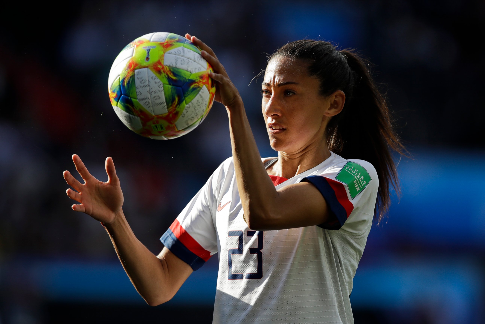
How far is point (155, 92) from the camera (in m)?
11.367
